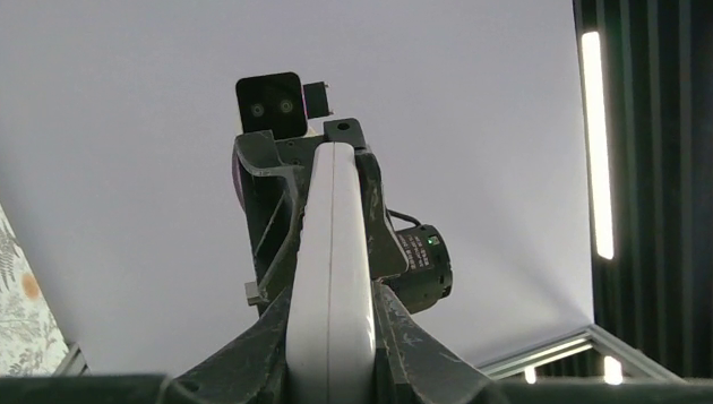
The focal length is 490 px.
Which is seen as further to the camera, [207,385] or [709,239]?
[709,239]

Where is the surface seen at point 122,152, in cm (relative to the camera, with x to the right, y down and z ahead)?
(-35.5, -7.5, 73.5)

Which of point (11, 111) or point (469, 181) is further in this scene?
point (469, 181)

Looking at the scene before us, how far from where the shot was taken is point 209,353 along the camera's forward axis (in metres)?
0.83

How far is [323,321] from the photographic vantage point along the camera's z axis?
0.09 metres

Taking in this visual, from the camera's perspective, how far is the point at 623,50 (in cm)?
245.9

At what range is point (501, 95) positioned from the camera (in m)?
0.84

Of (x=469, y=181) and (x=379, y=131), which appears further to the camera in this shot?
(x=469, y=181)

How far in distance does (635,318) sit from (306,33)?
2.77 m

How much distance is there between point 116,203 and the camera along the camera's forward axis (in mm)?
747

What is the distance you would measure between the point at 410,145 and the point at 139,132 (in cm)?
42.8

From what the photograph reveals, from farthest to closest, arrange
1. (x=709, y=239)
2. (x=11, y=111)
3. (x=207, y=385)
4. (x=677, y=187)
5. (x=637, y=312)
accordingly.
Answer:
(x=637, y=312) → (x=677, y=187) → (x=709, y=239) → (x=11, y=111) → (x=207, y=385)

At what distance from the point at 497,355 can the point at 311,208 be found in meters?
0.93

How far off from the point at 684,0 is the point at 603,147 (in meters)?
0.80

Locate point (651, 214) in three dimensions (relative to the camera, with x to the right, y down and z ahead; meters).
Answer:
(1.519, 0.066, 2.519)

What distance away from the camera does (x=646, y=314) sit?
104.96 inches

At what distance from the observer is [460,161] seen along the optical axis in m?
0.85

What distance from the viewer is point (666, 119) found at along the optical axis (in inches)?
94.35

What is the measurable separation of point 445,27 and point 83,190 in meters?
0.62

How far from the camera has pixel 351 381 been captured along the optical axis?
8.2 cm

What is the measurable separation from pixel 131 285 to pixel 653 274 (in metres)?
2.66

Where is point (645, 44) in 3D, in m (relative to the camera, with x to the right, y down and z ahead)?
(1.392, -0.755, 2.399)

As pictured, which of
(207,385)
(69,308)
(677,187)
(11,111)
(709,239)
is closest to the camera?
(207,385)
